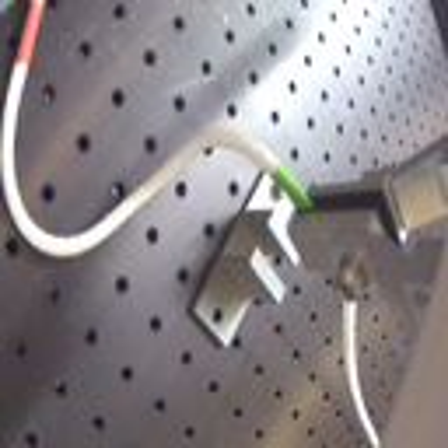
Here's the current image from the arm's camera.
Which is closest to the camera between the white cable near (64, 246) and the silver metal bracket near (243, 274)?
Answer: white cable
